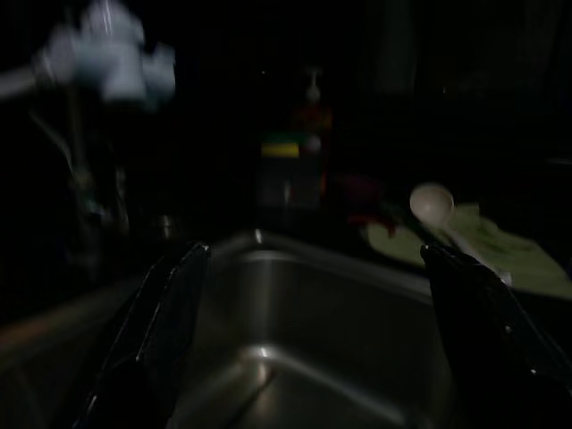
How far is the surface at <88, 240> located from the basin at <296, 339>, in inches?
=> approx. 13.2 in
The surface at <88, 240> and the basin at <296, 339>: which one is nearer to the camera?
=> the surface at <88, 240>
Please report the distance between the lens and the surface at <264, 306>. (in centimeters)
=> approx. 57.2 cm
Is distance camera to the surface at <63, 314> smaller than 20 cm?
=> no
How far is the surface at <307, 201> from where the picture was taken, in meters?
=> approx. 0.715 m
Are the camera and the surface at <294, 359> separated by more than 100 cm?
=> no
